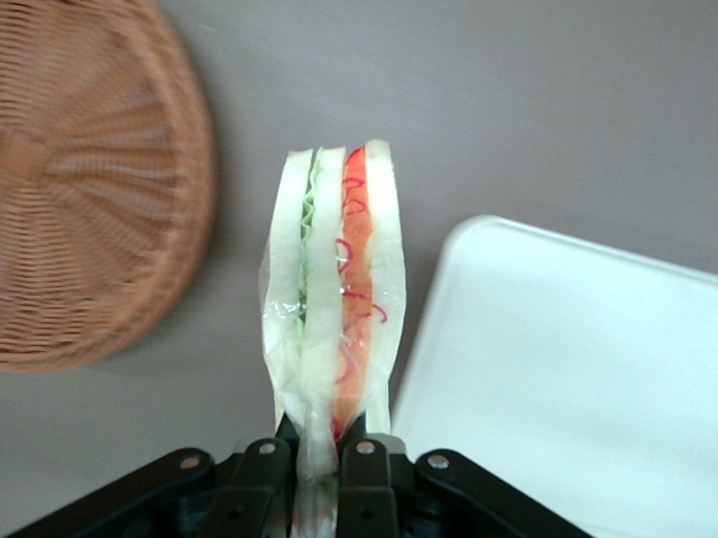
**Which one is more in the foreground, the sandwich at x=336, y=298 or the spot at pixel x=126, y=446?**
the sandwich at x=336, y=298

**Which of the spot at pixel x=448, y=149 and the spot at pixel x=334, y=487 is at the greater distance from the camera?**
the spot at pixel x=448, y=149

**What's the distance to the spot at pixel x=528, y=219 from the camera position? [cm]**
roughly 33 centimeters

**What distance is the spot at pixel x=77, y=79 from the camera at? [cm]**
roughly 30 centimeters

